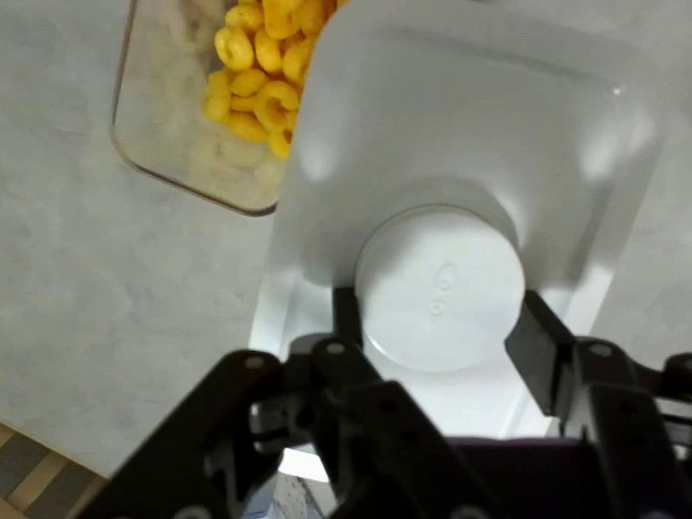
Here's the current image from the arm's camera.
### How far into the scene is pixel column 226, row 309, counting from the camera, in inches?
Along the camera's viewing axis, pixel column 226, row 309 is 19.5 in out.

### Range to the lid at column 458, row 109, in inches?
The distance between the lens and the lid at column 458, row 109 is 5.9 in.

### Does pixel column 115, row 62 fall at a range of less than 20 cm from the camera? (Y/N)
N

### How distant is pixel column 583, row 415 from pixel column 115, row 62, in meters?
The Euclidean distance from pixel column 115, row 62 to pixel column 583, row 415 measures 0.433 m.

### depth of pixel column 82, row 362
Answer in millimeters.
In this image, the depth of pixel column 82, row 362 is roughly 539 mm.

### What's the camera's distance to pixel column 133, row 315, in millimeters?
Relative to the camera, pixel column 133, row 315 sits at a depth of 511 mm.

